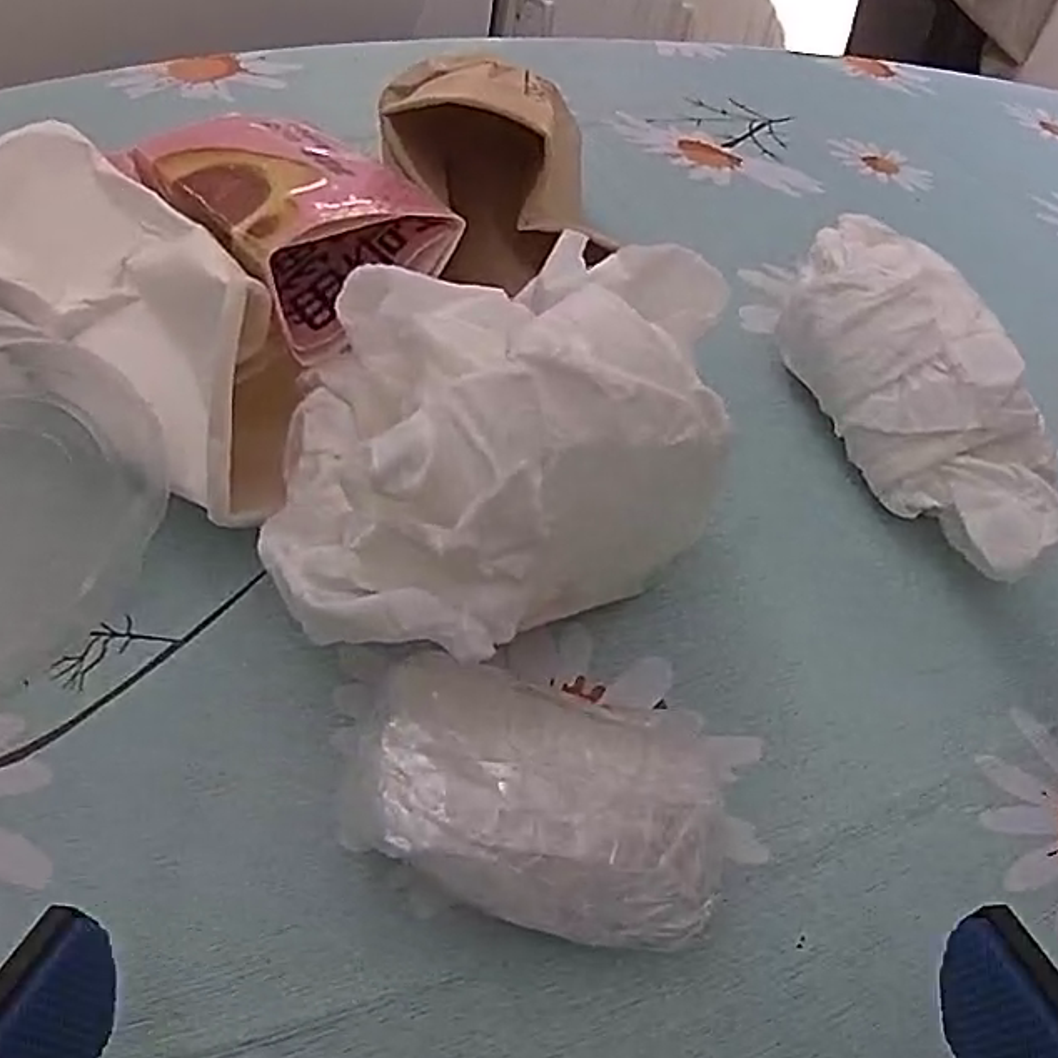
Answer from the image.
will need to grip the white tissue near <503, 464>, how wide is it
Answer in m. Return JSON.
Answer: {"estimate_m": 0.064}
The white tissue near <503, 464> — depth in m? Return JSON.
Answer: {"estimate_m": 0.127}
